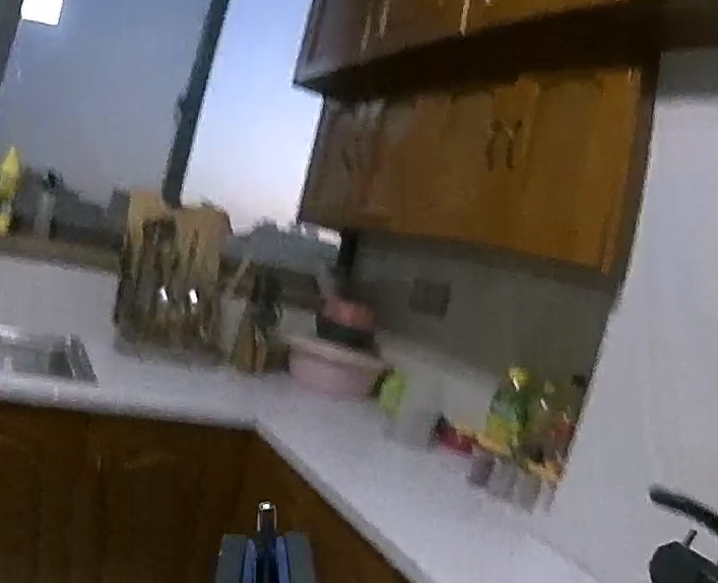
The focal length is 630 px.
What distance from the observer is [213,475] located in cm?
131.5

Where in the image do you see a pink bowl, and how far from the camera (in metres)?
[334, 366], 1.718 metres

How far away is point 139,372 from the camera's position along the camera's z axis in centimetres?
143.7

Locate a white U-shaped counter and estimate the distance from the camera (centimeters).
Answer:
(370,457), 123.7 centimeters

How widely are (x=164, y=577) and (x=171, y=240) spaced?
0.842m

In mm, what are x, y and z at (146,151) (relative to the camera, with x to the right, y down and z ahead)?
(-647, -455, 1863)

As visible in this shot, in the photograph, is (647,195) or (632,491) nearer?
(632,491)

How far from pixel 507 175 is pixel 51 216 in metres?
1.222

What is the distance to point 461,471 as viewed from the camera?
51.62 inches

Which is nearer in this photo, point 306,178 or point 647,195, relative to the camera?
point 647,195

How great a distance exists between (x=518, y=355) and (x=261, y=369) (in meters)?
0.716

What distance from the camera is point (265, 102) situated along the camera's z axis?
202.1 centimetres

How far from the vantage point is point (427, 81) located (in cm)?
152.8

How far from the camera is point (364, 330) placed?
5.914 ft

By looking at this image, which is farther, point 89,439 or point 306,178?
point 306,178

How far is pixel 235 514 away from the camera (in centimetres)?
134.6

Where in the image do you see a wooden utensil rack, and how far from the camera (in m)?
(177, 284), 1.584 m

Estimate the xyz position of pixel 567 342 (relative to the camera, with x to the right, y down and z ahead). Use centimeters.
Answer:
(47.0, 10.1, 135.5)

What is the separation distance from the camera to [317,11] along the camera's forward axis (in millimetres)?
1884

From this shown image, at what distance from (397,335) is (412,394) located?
0.544m
